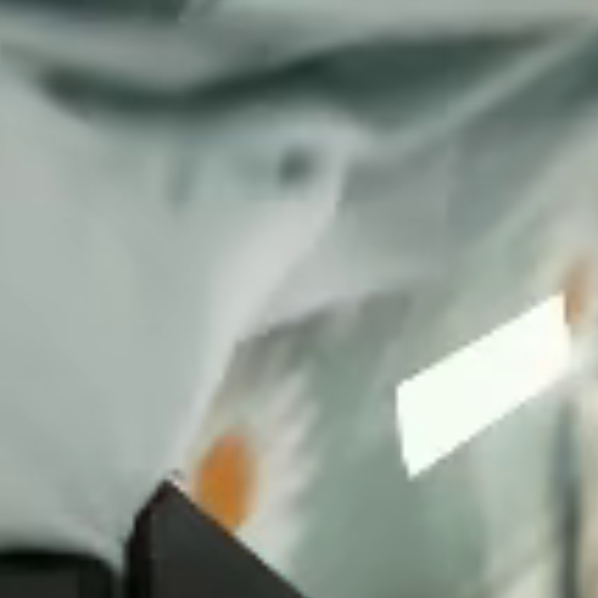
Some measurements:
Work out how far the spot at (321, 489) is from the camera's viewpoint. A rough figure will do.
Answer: 21 inches from the camera.
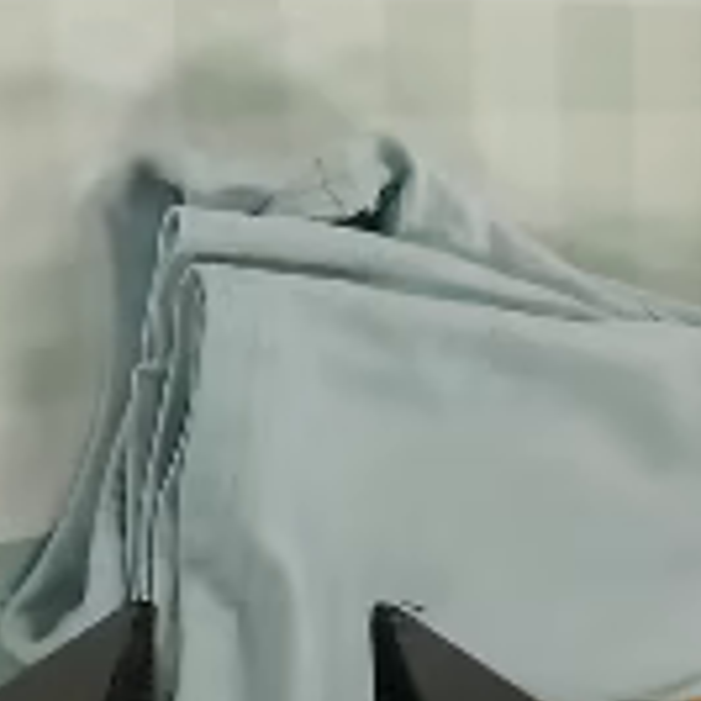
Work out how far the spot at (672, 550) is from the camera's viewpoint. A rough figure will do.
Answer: 20 inches from the camera.
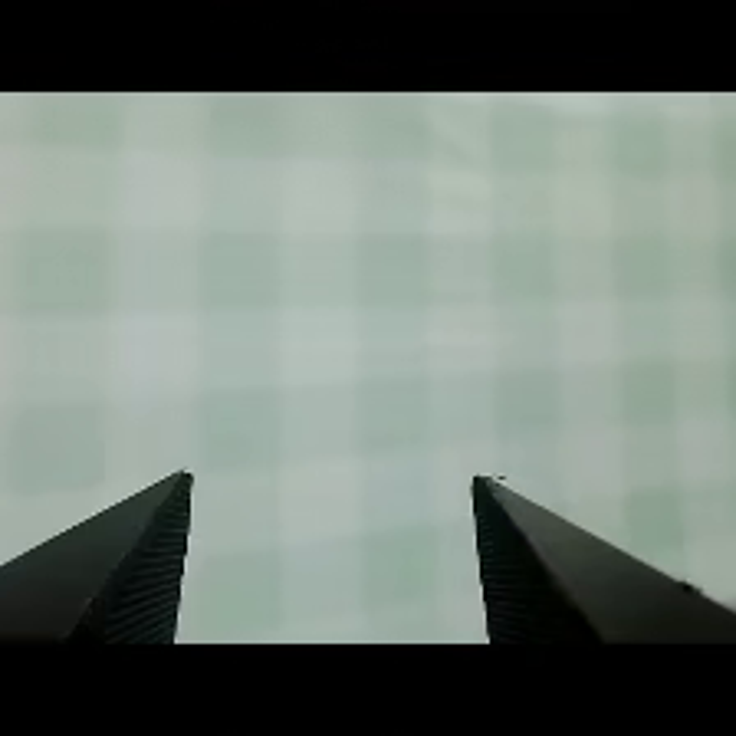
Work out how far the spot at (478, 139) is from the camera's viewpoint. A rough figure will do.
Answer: 17 inches from the camera.
